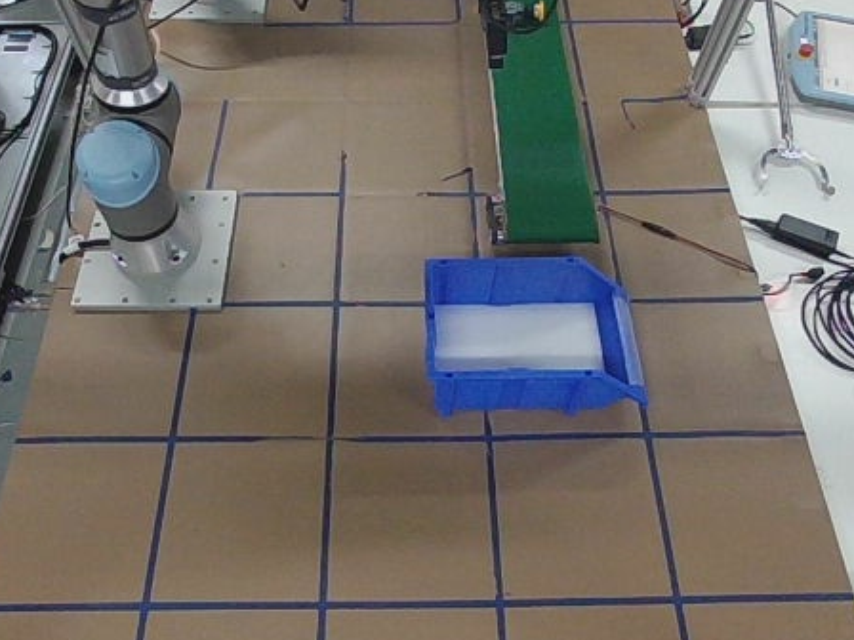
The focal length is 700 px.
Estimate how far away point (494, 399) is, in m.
1.071
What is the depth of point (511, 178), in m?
1.221
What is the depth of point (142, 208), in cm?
106.7
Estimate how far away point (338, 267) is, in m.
1.218
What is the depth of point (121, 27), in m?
0.968
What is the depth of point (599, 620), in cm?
93.2
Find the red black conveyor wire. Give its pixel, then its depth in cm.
(658, 229), 125.1 cm
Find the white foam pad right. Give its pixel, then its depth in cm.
(528, 334), 111.1 cm
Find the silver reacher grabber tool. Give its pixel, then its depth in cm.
(790, 151), 143.0 cm
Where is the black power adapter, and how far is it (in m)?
(790, 231), 1.315 m
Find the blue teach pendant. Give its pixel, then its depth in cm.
(843, 63), 152.6 cm
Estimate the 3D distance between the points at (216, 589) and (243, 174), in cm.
74.7
